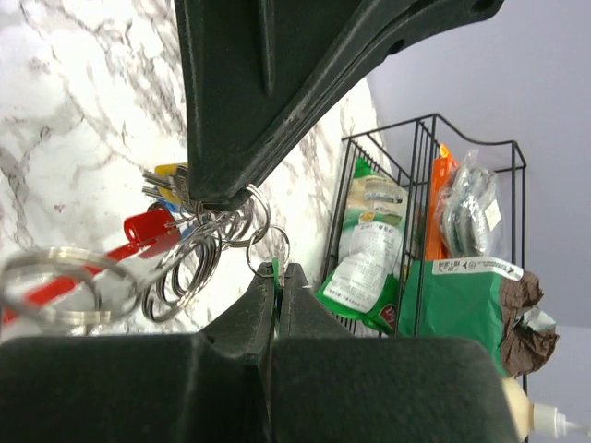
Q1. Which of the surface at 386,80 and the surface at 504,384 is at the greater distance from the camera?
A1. The surface at 386,80.

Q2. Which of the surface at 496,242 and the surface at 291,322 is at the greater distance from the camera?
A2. The surface at 496,242.

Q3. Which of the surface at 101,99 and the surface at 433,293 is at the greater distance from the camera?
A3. The surface at 433,293.

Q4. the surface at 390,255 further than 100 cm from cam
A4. No.

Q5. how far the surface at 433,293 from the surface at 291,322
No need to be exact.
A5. 40 cm.

